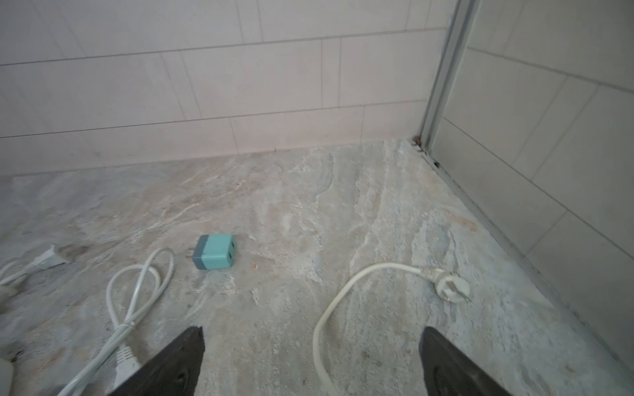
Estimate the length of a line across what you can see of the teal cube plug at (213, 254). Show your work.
Actual size ≈ 4.4 cm
Edges: (213, 234), (213, 268)
Size in pixels = 268 - 234 = 34 px
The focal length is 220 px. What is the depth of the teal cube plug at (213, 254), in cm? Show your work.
Depth = focal length × actual size / size in pixels = 220 × 4.4 / 34 = 28.5 cm
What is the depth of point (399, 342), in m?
0.23
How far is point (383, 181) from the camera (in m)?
0.42
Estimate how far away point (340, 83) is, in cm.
48.0
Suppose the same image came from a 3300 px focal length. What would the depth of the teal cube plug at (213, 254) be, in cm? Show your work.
Depth = focal length × actual size / size in pixels = 3300 × 4.4 / 34 = 427.1 cm
